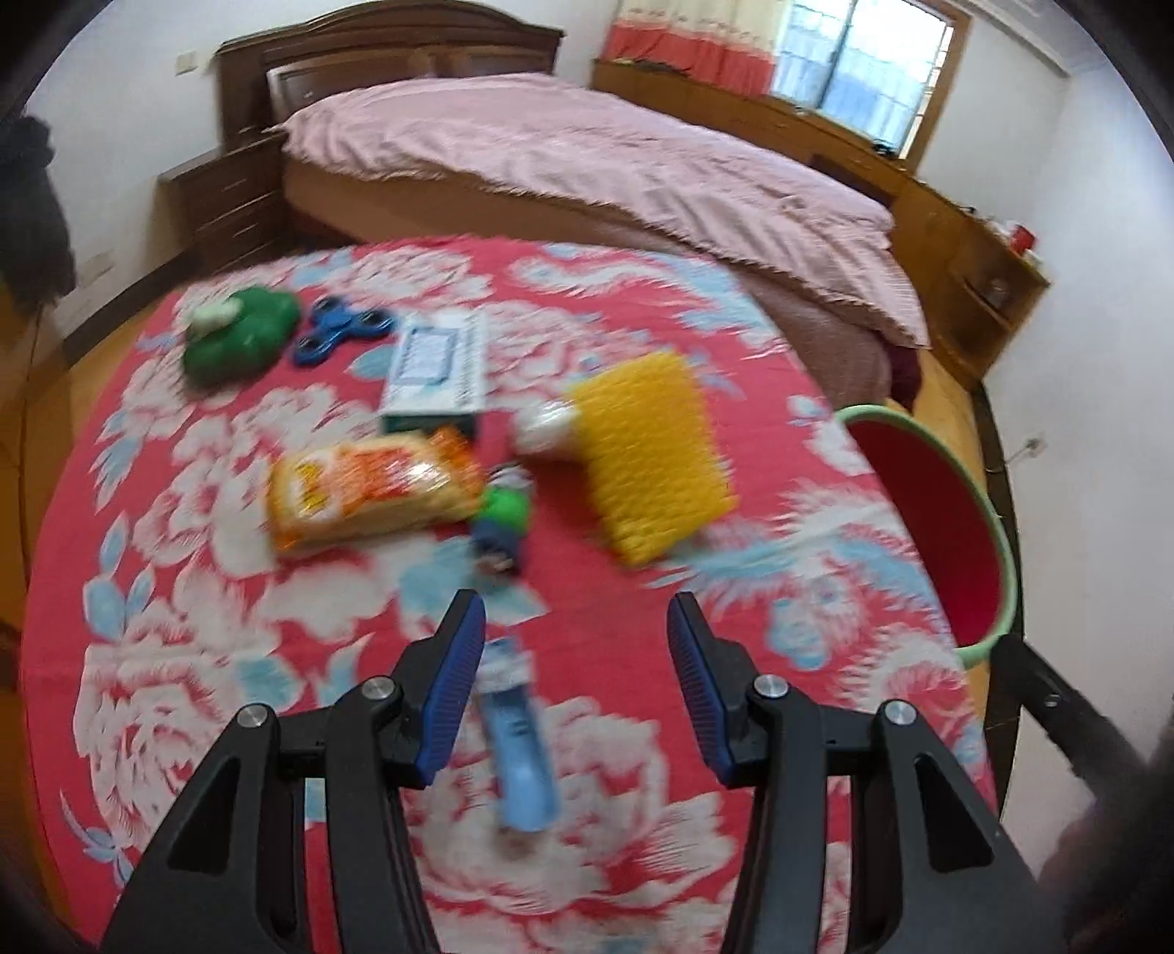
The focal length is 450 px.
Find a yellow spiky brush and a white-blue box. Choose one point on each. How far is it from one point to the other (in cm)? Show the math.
Yellow spiky brush: pixel (654, 448), depth ≈ 19.0 cm
White-blue box: pixel (441, 368), depth ≈ 22.0 cm
Gap in the image plane ≈ 11.3 cm
Depth gap = 22.0 - 19.0 = 3.0 cm
Distance = sqrt(gap in the image plane^2 + depth gap^2) = sqrt(11.3^2 + 3.0^2) = 11.7 cm
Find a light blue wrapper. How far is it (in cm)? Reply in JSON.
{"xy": [518, 749], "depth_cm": 13.5}
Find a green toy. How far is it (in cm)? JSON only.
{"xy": [239, 331], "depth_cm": 20.8}
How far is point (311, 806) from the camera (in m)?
0.111
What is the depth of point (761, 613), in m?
0.190
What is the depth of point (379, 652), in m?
0.153
